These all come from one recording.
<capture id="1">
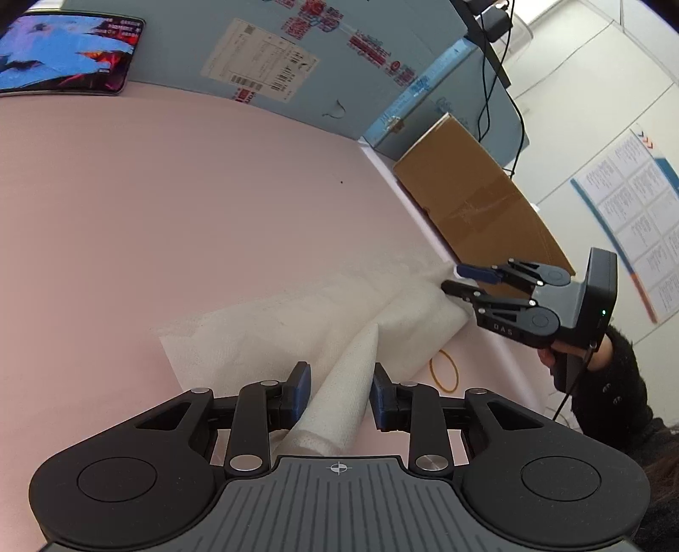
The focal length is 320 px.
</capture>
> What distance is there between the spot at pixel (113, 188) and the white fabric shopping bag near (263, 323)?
Around 12.8cm.
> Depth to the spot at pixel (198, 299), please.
Around 15.7cm.
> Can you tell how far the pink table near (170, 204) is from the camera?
17.5cm.
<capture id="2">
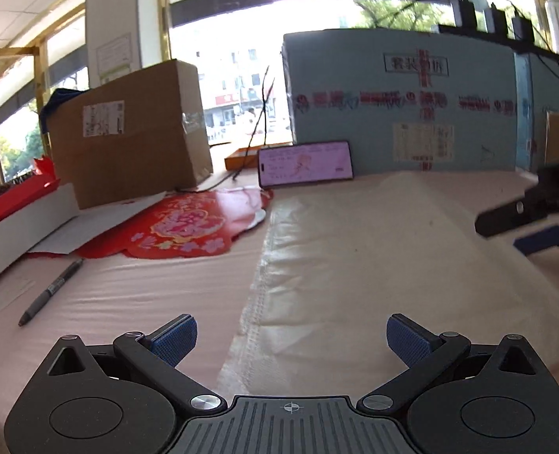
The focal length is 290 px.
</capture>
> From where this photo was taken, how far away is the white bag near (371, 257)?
25.1cm or so.
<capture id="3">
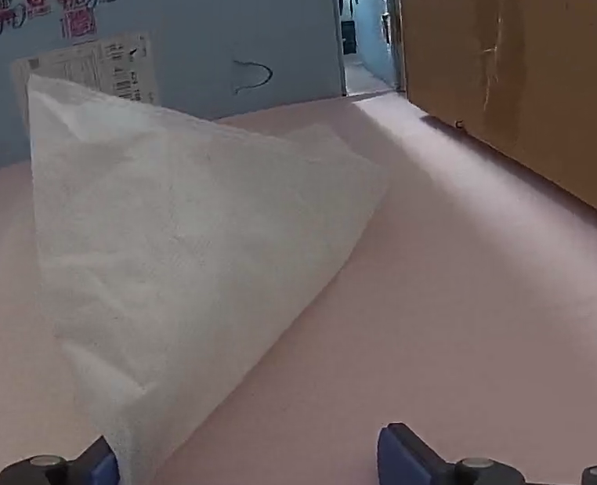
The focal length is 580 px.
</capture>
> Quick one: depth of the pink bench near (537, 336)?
22.2cm from the camera.
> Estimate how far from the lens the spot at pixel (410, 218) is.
Close to 32.1cm.
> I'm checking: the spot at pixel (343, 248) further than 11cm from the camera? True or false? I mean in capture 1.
True
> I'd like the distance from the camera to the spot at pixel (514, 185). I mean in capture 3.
Roughly 34.7cm.
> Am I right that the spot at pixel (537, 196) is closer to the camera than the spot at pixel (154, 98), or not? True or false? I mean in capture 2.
True
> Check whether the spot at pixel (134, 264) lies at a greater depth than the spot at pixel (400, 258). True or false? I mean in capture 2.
True
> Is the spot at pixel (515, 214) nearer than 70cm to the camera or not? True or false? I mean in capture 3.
True
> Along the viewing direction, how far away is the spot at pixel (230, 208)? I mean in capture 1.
Somewhere near 21.0cm.
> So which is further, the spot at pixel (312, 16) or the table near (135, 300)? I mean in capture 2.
The spot at pixel (312, 16), I'd say.
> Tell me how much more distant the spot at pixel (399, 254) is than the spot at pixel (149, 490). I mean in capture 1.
It's 29.6cm farther away.
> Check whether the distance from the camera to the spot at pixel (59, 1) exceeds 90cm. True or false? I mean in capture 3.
False
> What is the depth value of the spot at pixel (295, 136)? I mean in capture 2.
51.0cm, roughly.
